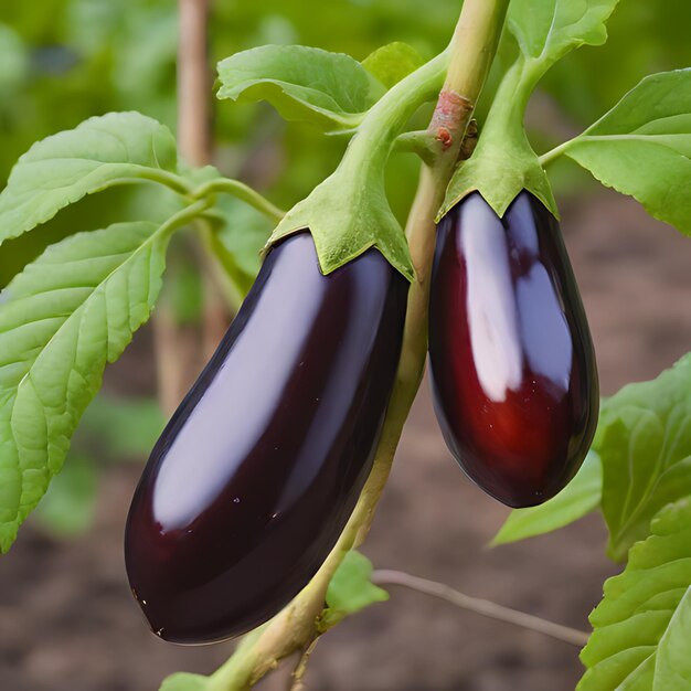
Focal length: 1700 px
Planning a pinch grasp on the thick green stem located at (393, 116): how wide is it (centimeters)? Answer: About 1.3 centimeters, judging by the image.
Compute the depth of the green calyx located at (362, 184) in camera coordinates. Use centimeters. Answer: Around 60.5 centimeters.
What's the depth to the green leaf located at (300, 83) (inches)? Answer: That's 25.7 inches.
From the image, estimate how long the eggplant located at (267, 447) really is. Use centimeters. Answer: I'd say 14.7 centimeters.
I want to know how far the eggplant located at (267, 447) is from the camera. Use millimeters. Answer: 570 millimeters or so.
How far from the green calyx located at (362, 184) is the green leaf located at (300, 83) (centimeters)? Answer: 7.0 centimeters or so.
